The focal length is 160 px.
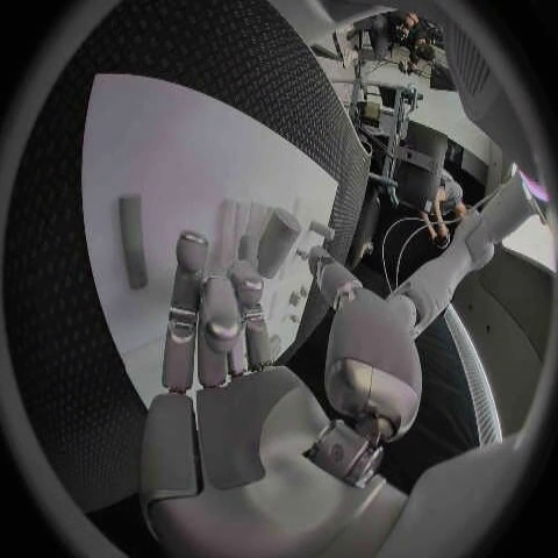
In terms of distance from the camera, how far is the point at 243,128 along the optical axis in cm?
11.1

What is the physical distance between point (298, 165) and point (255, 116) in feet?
0.274

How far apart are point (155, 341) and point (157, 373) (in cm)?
3.8

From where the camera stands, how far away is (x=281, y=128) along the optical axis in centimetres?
14.5

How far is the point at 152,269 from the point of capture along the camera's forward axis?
0.098m

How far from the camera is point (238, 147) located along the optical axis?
116mm

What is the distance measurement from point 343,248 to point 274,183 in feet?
1.473

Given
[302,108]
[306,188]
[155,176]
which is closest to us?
[155,176]

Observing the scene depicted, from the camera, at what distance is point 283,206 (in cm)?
19.0

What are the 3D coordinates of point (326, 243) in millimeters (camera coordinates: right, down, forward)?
(126, -69, 369)

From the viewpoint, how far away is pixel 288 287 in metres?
0.284

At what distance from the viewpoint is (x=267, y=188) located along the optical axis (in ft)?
0.526

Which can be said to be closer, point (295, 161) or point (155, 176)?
point (155, 176)

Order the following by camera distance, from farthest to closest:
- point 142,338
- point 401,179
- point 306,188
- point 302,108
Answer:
point 401,179, point 306,188, point 302,108, point 142,338

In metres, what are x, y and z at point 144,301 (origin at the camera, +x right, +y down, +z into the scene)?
(-0.105, 0.015, 0.099)

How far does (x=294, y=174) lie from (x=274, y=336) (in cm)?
24.7

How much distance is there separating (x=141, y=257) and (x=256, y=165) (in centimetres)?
11.9

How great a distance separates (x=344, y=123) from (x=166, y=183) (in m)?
0.341

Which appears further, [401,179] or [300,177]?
[401,179]

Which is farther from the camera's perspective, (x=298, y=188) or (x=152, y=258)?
(x=298, y=188)

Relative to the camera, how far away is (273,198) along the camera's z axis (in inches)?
6.79

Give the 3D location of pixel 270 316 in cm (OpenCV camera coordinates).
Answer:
(-0.8, 5.4, 27.2)

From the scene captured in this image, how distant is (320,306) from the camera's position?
55.9cm
